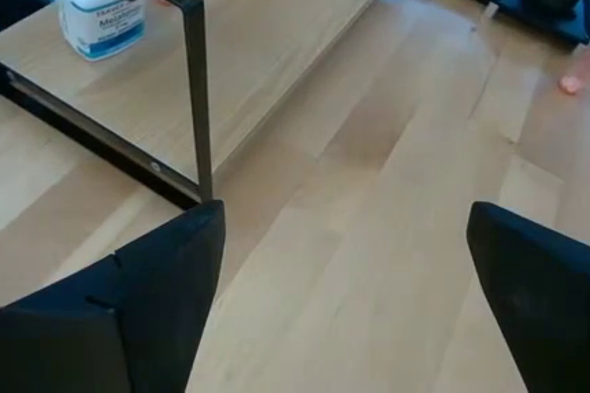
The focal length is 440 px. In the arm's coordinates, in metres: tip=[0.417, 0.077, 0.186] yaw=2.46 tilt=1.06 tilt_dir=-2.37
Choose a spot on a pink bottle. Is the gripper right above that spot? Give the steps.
Pink bottle: pixel (586, 63)
Going straight down, the gripper lands at: (262, 392)
Gap right in the image ~ 0.291 m
Gap up in the image ~ 0.284 m
Image right, in the arm's axes = (cos(yaw), sin(yaw)) = (cos(2.46), sin(2.46)) = (-0.777, 0.630)
Image up, in the arm's axes = (-sin(yaw), cos(yaw)) = (-0.630, -0.777)
Move = gap right * image right + gap up * image up = 0.291 * (-0.777, 0.630) + 0.284 * (-0.630, -0.777) = (-0.405, -0.037) m
New position = tip + move = (0.417, 0.077) + (-0.405, -0.037) = (0.012, 0.040) m
Length of the move = sqrt((-0.405)**2 + (-0.037)**2) = 0.407 m
Lined up (within 0.02 m)? 0.407 >= 0.02, so no
